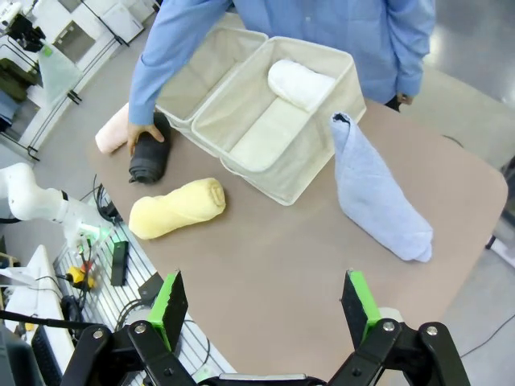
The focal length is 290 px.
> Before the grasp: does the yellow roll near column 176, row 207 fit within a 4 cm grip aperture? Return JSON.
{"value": false}
